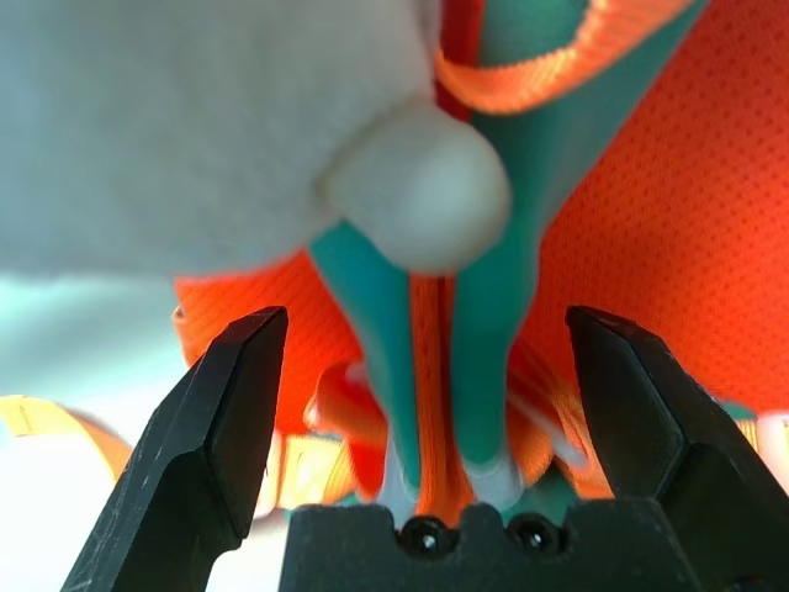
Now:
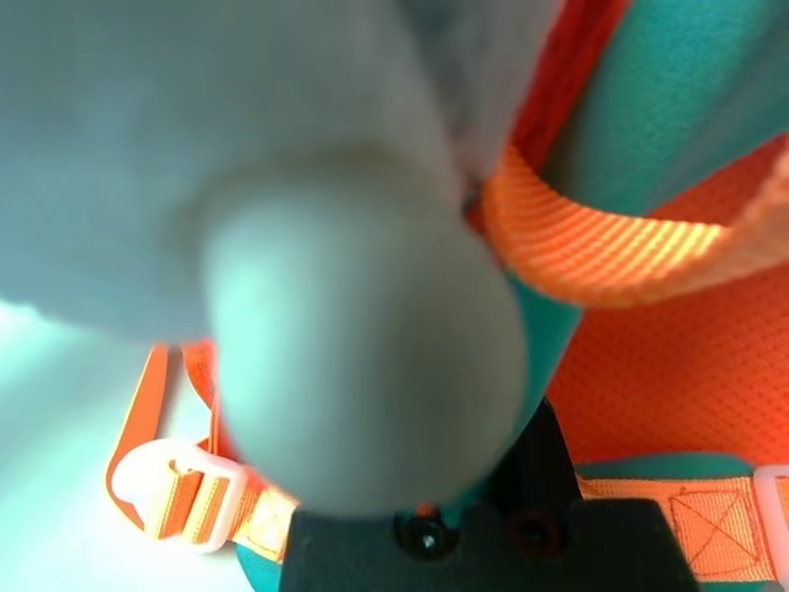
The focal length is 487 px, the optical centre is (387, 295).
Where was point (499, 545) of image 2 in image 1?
on the gripper
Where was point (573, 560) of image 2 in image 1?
on the gripper
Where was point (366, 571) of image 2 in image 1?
on the gripper
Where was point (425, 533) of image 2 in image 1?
on the gripper
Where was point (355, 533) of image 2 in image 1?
on the gripper
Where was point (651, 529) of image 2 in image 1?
on the gripper
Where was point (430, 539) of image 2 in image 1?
on the gripper
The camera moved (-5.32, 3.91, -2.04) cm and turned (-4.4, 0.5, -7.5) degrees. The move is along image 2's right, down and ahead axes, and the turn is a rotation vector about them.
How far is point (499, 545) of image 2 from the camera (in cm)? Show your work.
Same point in image 1: it moves with the camera, so can't triangulate
Estimated depth ≈ 6.2 cm
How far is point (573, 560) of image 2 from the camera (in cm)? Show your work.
Same point in image 1: it moves with the camera, so can't triangulate
Estimated depth ≈ 6.1 cm
